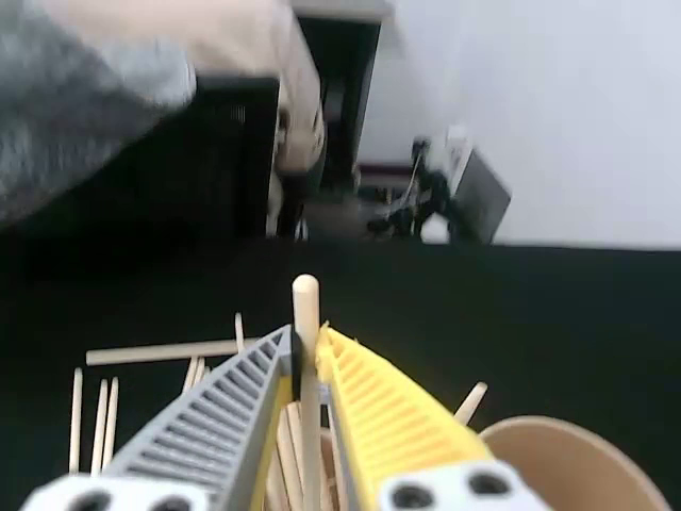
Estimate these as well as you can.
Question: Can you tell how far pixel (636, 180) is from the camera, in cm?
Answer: 81.2cm

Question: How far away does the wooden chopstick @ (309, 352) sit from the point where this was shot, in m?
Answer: 0.129m

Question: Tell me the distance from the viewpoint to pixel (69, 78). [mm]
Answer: 252mm

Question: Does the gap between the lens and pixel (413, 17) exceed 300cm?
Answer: no

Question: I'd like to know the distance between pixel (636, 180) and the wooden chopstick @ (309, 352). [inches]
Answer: 34.3in

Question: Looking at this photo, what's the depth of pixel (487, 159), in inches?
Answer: 48.7in

